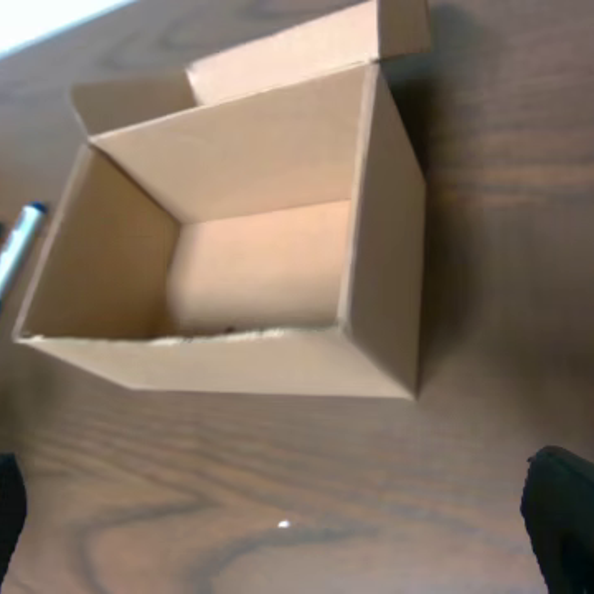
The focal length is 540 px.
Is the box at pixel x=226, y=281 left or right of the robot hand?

left

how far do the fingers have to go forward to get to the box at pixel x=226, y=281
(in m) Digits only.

0.263

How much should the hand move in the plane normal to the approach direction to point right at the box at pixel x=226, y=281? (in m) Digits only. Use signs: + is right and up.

[-0.029, -0.072]

